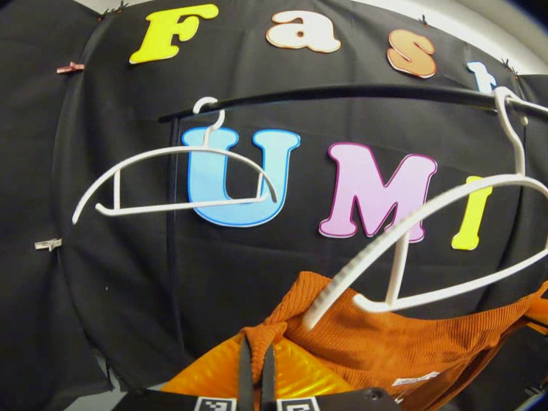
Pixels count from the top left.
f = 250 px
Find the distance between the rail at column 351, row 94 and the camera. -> 9.0 inches from the camera.
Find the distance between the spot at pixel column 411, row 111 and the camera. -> 25.8 inches from the camera.
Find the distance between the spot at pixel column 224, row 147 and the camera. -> 25.7 inches from the camera.
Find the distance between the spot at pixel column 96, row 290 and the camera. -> 27.7 inches from the camera.
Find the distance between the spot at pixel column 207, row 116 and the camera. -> 25.4 inches from the camera.
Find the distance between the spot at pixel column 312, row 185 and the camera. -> 26.4 inches from the camera.
